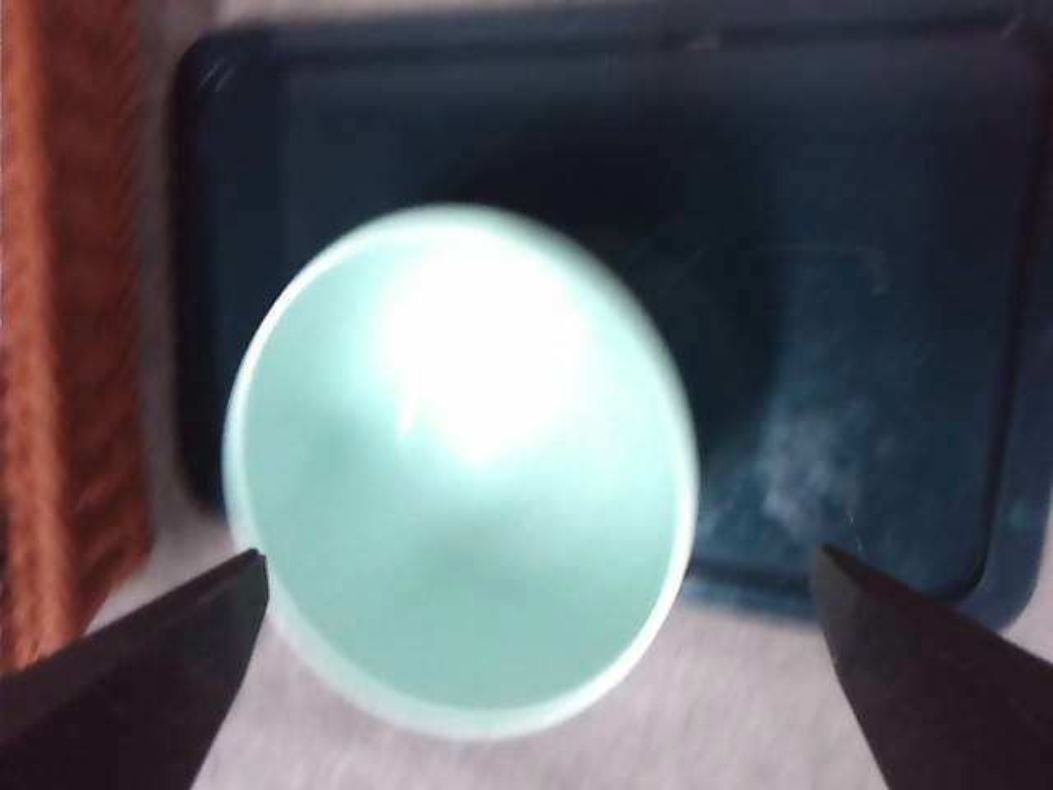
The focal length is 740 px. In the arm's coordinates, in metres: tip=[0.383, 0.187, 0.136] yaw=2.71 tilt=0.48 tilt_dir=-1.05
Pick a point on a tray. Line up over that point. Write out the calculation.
Tray: pixel (856, 329)
Spot straight below the gripper: (675, 466)
Gap right in the image ~ 0.046 m
Gap up in the image ~ 0.040 m
Image right, in the arm's axes = (cos(yaw), sin(yaw)) = (cos(2.71), sin(2.71)) = (-0.908, 0.418)
Image up, in the arm's axes = (-sin(yaw), cos(yaw)) = (-0.418, -0.908)
Move = gap right * image right + gap up * image up = 0.046 * (-0.908, 0.418) + 0.040 * (-0.418, -0.908) = (-0.058, -0.017) m
Target = tip + move = (0.383, 0.187) + (-0.058, -0.017) = (0.325, 0.170) m
Distance to move = sqrt((-0.058)**2 + (-0.017)**2) = 0.060 m
Lined up before moving (within 0.02 m)? 0.060 >= 0.02, so no
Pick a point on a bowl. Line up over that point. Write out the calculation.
Bowl: pixel (463, 478)
Spot straight below the gripper: (675, 466)
Gap right in the image ~ -0.066 m
Gap up in the image ~ -0.009 m
Image right, in the arm's axes = (cos(yaw), sin(yaw)) = (cos(2.71), sin(2.71)) = (-0.908, 0.418)
Image up, in the arm's axes = (-sin(yaw), cos(yaw)) = (-0.418, -0.908)
Move = gap right * image right + gap up * image up = -0.066 * (-0.908, 0.418) + (-0.009) * (-0.418, -0.908) = (0.064, -0.019) m
Target = tip + move = (0.383, 0.187) + (0.064, -0.019) = (0.447, 0.168) m
Distance to move = sqrt(0.064**2 + (-0.019)**2) = 0.067 m
Lined up before moving (within 0.02 m)? 0.067 >= 0.02, so no
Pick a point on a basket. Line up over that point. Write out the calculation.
Basket: pixel (66, 329)
Spot straight below the gripper: (675, 466)
Gap right in the image ~ -0.168 m
Gap up in the image ~ 0.036 m
Image right, in the arm's axes = (cos(yaw), sin(yaw)) = (cos(2.71), sin(2.71)) = (-0.908, 0.418)
Image up, in the arm's axes = (-sin(yaw), cos(yaw)) = (-0.418, -0.908)
Move = gap right * image right + gap up * image up = -0.168 * (-0.908, 0.418) + 0.036 * (-0.418, -0.908) = (0.137, -0.103) m
Target = tip + move = (0.383, 0.187) + (0.137, -0.103) = (0.520, 0.084) m
Distance to move = sqrt(0.137**2 + (-0.103)**2) = 0.171 m
Lined up before moving (within 0.02 m)? 0.171 >= 0.02, so no
